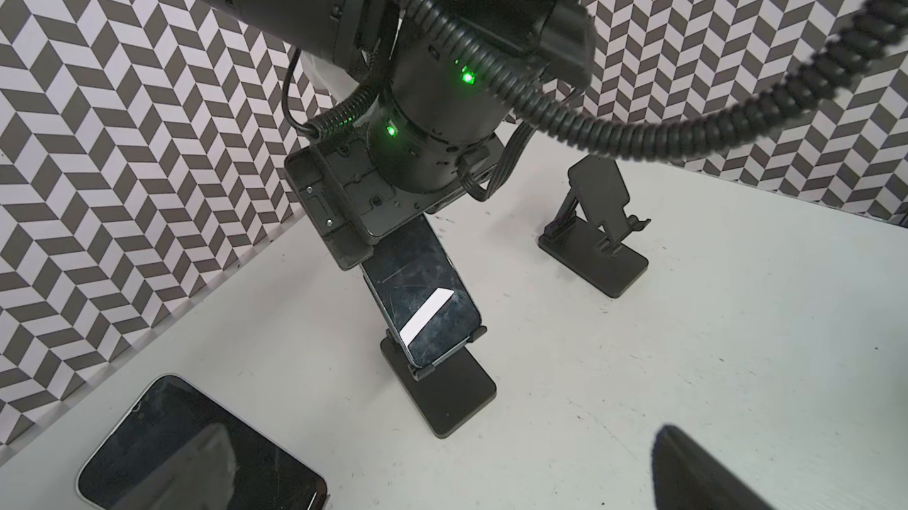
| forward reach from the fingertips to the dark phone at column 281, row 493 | 11.2 centimetres |
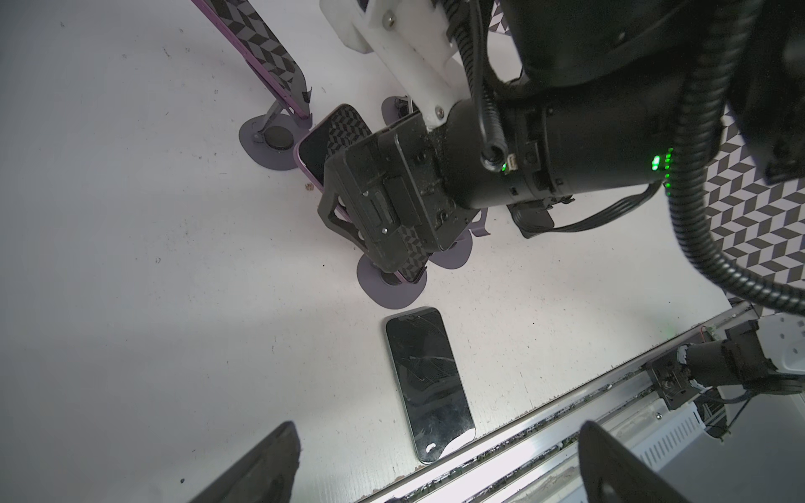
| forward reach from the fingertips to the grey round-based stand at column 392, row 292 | 23.2 centimetres |
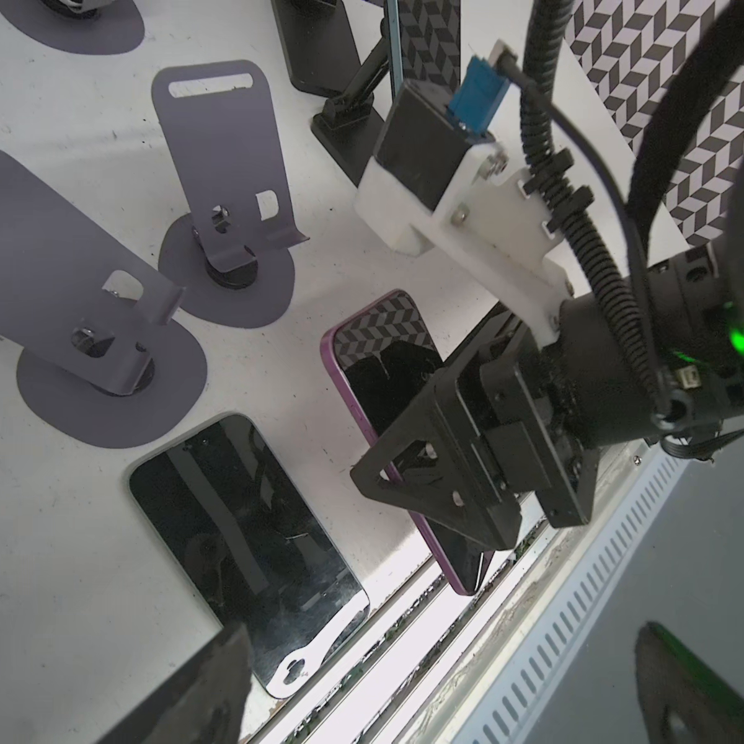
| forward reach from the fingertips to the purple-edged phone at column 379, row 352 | 12.6 centimetres |
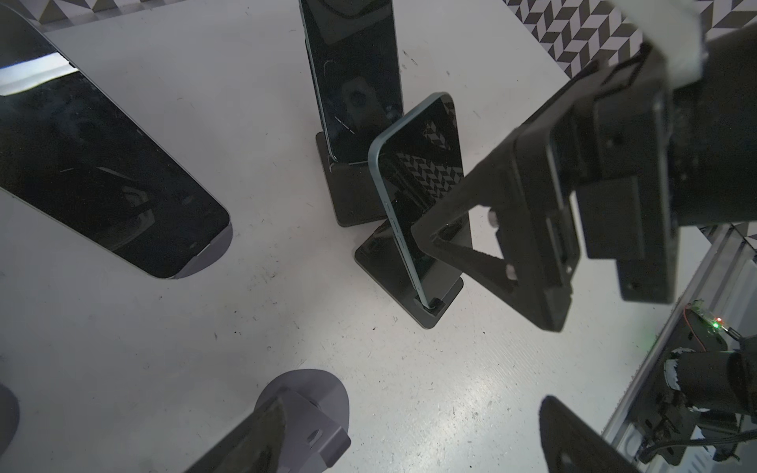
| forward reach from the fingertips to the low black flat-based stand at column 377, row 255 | 19.9 centimetres |
